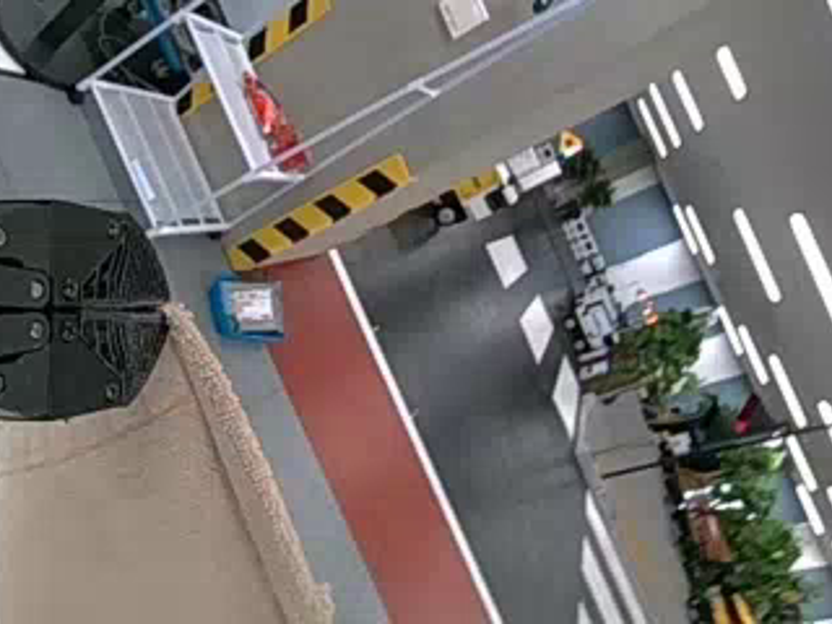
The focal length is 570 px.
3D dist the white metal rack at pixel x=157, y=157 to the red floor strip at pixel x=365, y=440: 1.48 m
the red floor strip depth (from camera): 2.57 m
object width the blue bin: 0.26 m
